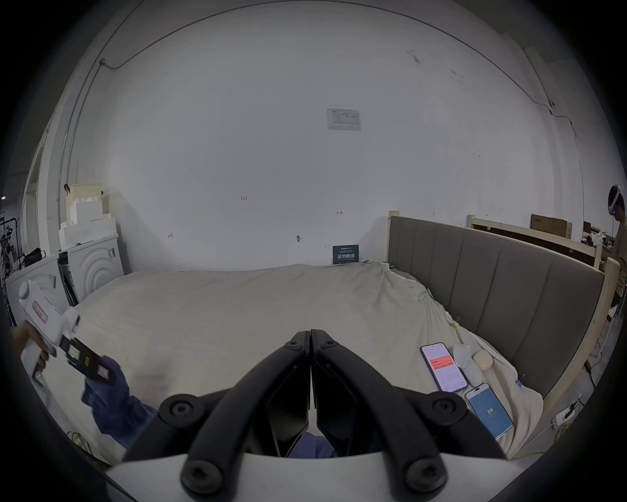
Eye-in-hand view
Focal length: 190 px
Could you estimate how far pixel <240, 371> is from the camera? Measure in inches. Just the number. 15.0
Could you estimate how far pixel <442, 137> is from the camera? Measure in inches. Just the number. 40.7
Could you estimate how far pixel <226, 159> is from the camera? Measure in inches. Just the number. 40.8
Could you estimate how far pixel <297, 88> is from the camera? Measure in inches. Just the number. 36.7
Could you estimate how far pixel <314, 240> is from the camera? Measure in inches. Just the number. 47.0
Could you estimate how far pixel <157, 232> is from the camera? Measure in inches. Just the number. 43.8
